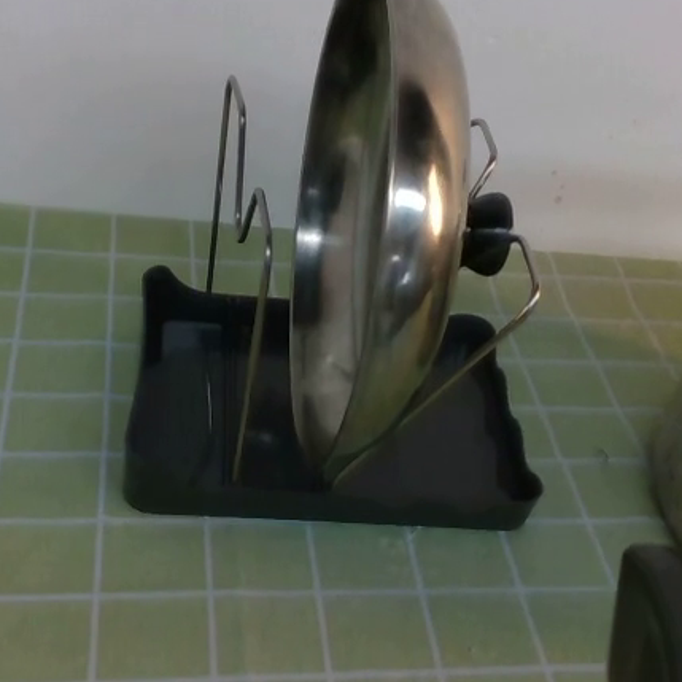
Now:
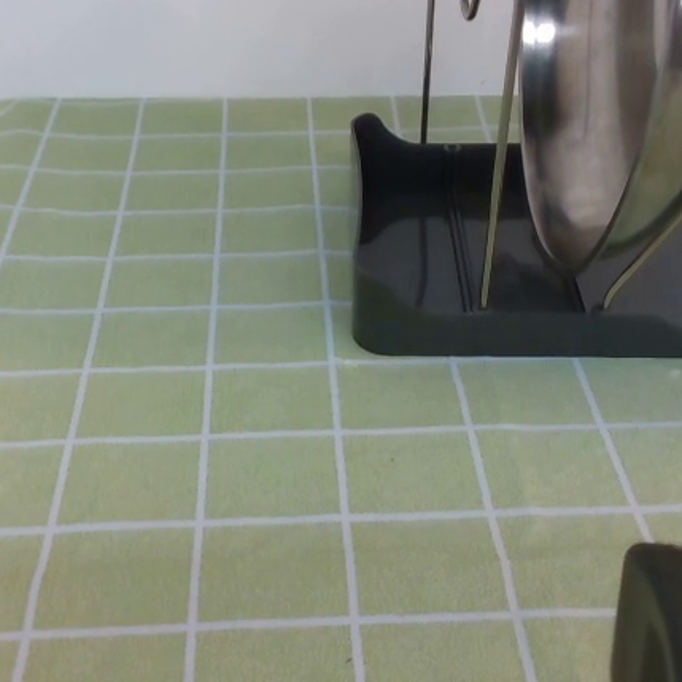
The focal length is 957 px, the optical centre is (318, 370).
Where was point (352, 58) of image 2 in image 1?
[155, 185]
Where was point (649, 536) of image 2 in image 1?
out of view
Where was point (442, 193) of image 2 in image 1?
[223, 335]
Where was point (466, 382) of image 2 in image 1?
[214, 545]
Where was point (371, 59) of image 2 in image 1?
[173, 189]
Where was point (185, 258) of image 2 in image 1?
out of view
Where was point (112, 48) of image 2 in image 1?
out of view
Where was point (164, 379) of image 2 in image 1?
out of view
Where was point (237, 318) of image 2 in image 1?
[19, 468]
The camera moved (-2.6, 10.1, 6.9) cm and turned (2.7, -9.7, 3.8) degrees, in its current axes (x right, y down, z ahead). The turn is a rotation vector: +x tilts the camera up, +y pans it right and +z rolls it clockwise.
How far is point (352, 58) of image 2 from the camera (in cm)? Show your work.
Match in image 1: (155, 185)
Lens distortion: small
With the camera's turn undone = (155, 185) rotated by (-2.7, 9.7, -3.8) degrees = (309, 240)
Shift in y = 240 - 58 = 182 px
Pixels from centre = 240 - 370 = -130 px
Depth = (focal length × move down - pixels from centre × move ahead) / shift = (957 × 10.1 - (-130) × 6.9) / 182 = (9665.7 - (-897)) / 182 = 10562.7 / 182 = 58.0 cm
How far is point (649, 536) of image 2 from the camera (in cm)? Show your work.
Match in image 1: out of view, so can't triangulate
Estimated depth ≈ 32.8 cm
